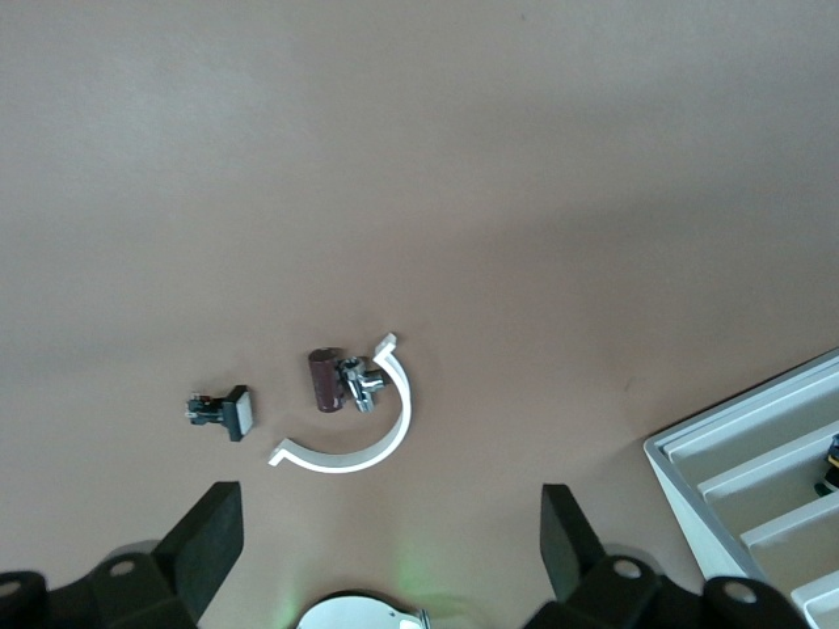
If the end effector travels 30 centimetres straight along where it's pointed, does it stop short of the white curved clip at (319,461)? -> yep
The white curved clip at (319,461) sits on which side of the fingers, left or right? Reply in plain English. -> Relative to my fingers, the white curved clip at (319,461) is on my left.
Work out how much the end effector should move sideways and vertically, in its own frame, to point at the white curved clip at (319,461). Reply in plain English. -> The alignment correction needed for the white curved clip at (319,461) in the gripper's frame is 10.6 centimetres left and 12.9 centimetres down.
